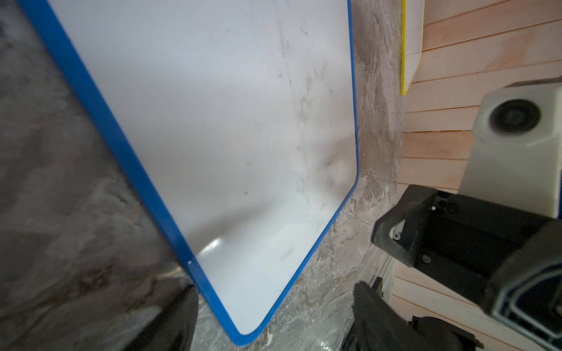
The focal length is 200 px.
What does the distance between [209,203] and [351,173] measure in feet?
0.61

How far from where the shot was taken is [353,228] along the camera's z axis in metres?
0.27

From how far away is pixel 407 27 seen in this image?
351 millimetres

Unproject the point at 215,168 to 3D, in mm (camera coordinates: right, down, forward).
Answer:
(-30, -5, 96)

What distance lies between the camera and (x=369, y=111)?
0.26 metres

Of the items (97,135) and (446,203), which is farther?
(446,203)

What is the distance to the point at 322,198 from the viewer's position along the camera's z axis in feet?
0.61

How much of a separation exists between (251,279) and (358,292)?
66 millimetres

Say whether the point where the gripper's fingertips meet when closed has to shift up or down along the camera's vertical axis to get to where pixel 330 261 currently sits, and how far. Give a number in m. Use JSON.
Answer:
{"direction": "down", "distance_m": 0.036}

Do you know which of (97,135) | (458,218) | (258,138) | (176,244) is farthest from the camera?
(458,218)

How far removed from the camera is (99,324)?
0.227 feet

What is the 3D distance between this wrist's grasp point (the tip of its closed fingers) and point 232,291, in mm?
34

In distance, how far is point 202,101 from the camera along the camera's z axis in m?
0.09

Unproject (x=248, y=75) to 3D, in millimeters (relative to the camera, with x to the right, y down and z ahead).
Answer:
(-14, -51, 104)

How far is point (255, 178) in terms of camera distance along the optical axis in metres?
0.12

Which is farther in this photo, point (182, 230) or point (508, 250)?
point (508, 250)

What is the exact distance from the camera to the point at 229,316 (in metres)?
0.12

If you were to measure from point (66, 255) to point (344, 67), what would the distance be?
221 millimetres

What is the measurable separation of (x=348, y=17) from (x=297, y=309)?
0.836ft

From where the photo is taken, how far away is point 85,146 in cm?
6.2

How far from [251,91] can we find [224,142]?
31 mm

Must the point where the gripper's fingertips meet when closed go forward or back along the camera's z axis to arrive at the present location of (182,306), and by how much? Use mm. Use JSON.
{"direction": "back", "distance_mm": 17}

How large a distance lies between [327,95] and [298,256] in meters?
0.13

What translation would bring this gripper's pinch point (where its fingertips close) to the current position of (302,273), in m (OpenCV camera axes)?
(0.023, 0.029, 0.081)

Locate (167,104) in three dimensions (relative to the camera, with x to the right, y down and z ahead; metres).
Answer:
(-0.042, -0.027, 0.077)

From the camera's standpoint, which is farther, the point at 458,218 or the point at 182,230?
the point at 458,218

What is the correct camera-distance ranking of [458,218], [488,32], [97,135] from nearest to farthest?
[97,135]
[458,218]
[488,32]
